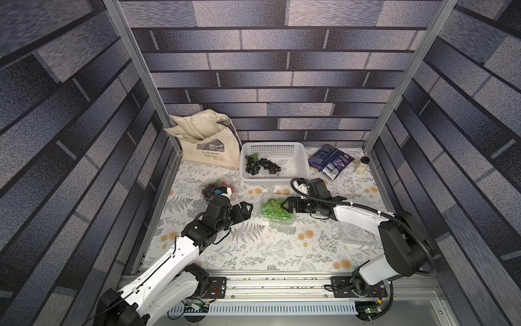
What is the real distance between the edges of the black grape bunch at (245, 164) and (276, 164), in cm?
17.8
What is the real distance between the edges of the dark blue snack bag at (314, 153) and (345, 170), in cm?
19.7
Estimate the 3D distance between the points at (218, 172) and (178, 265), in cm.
66.8
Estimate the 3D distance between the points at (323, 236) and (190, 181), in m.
0.73
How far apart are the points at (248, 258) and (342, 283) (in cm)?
37.9
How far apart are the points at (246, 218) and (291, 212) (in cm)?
19.8
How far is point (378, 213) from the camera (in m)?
0.51
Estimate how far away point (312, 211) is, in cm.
78.5
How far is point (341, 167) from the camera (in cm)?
109.8
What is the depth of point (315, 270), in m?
0.80
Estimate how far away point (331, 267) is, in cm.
80.6
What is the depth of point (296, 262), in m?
0.81
